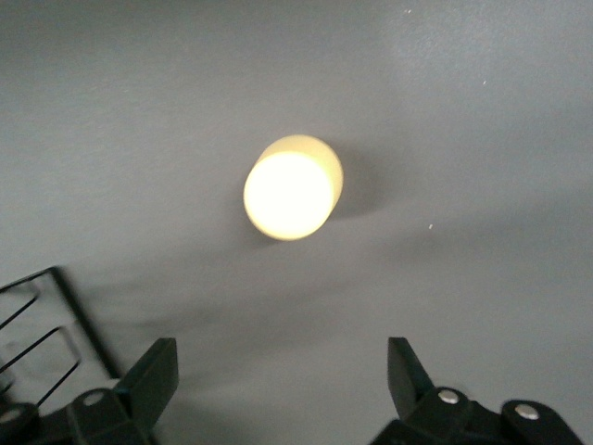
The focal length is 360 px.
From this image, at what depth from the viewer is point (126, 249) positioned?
0.332m

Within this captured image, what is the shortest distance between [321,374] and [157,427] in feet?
0.621

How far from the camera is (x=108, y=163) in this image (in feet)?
1.025

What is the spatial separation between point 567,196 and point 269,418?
35.0 cm

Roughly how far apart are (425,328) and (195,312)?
0.723ft

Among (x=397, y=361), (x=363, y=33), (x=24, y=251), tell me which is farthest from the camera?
(x=24, y=251)

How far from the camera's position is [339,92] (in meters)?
0.289

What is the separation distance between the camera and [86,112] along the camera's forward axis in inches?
11.90

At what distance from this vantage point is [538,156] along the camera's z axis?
29.3 centimetres

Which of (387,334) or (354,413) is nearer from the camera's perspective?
(387,334)

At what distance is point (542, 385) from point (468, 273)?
0.143 m

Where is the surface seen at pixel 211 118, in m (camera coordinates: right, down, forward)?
(-0.073, -0.088, 0.298)

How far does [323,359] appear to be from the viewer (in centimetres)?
35.0

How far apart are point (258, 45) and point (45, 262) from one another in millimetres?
281

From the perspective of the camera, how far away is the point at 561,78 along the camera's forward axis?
27.8cm

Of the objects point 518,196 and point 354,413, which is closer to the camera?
point 518,196

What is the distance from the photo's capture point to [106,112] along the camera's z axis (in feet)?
0.989

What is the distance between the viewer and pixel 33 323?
0.355m

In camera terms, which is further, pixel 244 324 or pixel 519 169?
pixel 244 324

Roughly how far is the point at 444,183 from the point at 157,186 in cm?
24.8

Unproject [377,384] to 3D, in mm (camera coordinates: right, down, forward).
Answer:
(78, 159, 354)

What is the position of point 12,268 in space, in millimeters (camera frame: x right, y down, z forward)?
(-276, 43, 342)

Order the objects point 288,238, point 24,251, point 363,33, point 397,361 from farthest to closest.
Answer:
1. point 24,251
2. point 363,33
3. point 288,238
4. point 397,361
